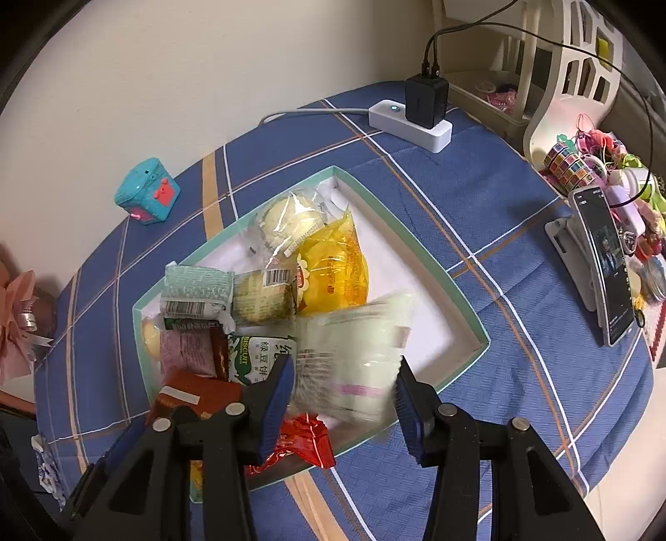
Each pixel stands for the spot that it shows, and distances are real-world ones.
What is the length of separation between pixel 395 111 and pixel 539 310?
0.305 metres

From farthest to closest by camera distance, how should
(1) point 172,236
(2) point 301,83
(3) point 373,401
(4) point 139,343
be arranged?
(2) point 301,83
(1) point 172,236
(4) point 139,343
(3) point 373,401

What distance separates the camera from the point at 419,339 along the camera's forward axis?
199mm

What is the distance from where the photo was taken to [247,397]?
8.5 cm

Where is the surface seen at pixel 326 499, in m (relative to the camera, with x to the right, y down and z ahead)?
(-0.009, 0.172, 0.162)

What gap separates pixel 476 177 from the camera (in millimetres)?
253

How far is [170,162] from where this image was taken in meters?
0.347

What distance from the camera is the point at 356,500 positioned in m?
0.158

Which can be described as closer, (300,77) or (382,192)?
(382,192)

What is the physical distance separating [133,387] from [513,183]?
540 mm

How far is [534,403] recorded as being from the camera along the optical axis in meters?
0.157

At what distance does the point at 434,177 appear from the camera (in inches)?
10.30

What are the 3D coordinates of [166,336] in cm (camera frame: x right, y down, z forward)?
(-15.1, 3.9, 18.7)

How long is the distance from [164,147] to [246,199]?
0.770 feet

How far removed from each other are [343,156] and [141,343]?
0.334 m

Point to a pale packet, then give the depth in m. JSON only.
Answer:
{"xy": [354, 354], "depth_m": 0.101}

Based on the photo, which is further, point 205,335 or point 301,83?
point 301,83

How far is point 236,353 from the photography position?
0.190 meters

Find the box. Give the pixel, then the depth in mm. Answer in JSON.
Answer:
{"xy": [431, 319], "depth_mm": 203}
